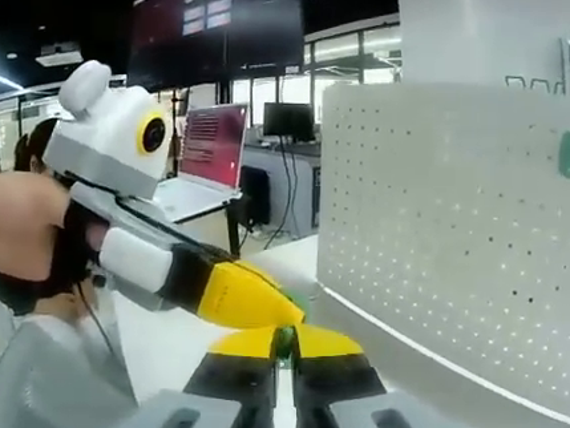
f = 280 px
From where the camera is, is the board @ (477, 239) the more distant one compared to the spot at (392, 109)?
Nope
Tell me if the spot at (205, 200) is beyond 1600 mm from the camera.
Nope
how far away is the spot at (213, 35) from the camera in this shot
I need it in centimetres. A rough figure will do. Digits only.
59
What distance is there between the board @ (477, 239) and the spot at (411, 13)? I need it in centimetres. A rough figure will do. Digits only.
297
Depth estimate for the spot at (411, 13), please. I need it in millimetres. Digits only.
2121
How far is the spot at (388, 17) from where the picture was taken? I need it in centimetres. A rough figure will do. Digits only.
288
